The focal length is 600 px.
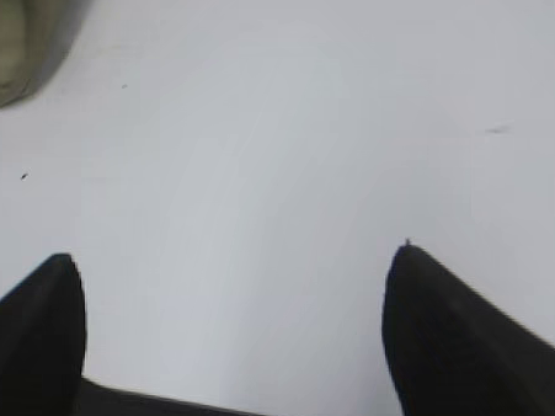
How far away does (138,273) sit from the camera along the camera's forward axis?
35.3cm

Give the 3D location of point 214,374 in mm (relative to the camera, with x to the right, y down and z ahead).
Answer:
(-34, 90, 331)

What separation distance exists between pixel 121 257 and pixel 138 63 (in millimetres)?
142

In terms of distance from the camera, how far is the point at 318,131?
15.41 inches

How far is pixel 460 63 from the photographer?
0.412 meters

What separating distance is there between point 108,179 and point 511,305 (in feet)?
0.813

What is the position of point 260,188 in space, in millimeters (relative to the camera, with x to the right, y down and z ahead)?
(-11, -12, 375)

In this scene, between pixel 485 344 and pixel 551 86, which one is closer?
pixel 485 344

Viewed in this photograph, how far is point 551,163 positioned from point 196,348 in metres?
0.242

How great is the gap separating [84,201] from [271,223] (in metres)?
0.117

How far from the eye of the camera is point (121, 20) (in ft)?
1.398

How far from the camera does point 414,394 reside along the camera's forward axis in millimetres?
109

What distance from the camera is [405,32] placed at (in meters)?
0.422

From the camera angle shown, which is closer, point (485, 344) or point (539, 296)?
point (485, 344)

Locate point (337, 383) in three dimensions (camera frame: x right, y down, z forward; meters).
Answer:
(0.032, 0.093, 0.330)

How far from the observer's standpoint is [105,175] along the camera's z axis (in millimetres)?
378

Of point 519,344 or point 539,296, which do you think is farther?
point 539,296

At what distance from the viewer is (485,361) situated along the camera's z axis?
82mm

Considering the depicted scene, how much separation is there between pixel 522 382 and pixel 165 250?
11.69 inches

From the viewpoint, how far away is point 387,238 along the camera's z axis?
1.190ft

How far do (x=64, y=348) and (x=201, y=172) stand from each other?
276 mm
